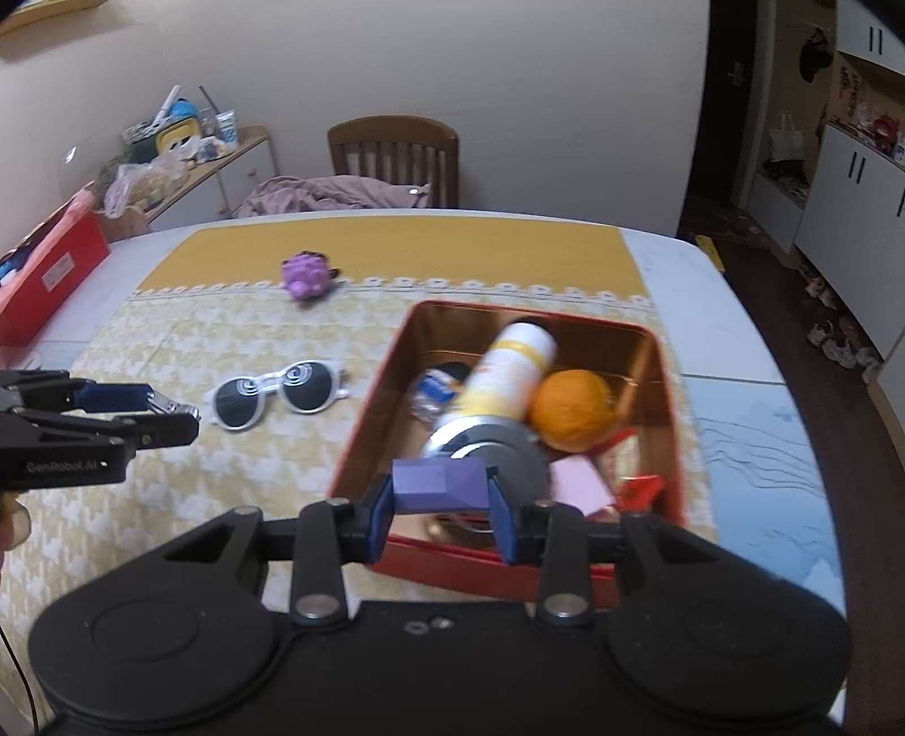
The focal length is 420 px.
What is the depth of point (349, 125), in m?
1.011
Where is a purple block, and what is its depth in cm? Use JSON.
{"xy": [438, 485], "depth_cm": 13.7}
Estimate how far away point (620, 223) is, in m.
1.171
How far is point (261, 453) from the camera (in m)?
0.298
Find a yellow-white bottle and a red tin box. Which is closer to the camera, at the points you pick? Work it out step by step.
Yellow-white bottle: pixel (503, 368), depth ≈ 27.2 cm
Red tin box: pixel (362, 453), depth ≈ 24.5 cm
Compare the depths: 24.5 < 27.2
Closer to the camera: red tin box
